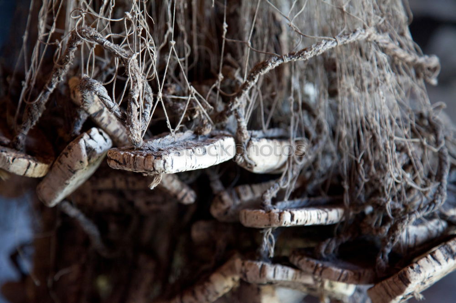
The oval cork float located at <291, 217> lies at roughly 46.1 centimeters from the camera.
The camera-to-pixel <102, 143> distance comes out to 45.4 centimeters.
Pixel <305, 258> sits 49.8 centimeters from the camera.
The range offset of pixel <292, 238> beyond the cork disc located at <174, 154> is 15.8 centimeters.
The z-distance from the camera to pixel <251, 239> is 56.1 centimeters.
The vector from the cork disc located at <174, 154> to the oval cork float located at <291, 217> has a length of 12.1 centimeters.
